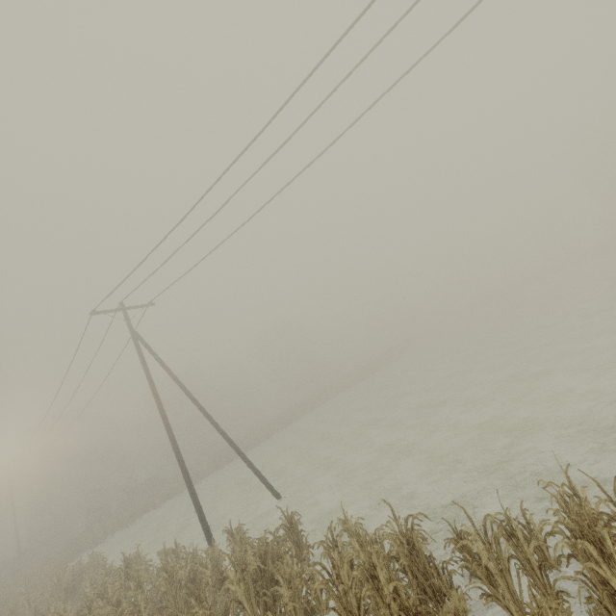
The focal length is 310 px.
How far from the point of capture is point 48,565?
25.2 m

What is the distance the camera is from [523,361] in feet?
61.8

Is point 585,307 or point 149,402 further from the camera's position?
point 149,402

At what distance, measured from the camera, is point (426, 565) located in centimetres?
593

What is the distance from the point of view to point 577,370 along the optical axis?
13.7 metres

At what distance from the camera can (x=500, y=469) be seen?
9.59 meters

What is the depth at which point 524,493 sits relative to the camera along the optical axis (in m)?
8.03

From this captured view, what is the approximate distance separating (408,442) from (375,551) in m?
9.95

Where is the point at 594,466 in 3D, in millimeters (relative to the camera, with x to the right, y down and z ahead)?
(7158, 3958, 7699)

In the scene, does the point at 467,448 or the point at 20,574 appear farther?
the point at 20,574

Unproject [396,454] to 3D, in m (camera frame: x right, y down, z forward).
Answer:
(4.27, 7.11, 14.92)

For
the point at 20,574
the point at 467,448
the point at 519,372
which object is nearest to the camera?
the point at 467,448

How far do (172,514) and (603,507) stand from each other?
107 feet

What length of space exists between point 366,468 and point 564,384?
31.2ft

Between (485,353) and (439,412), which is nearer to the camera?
(439,412)

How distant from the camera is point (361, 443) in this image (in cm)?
1950

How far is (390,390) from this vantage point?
30.8 metres

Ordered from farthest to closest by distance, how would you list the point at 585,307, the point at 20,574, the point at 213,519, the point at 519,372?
1. the point at 20,574
2. the point at 585,307
3. the point at 213,519
4. the point at 519,372

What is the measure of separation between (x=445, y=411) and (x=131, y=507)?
33.0 m
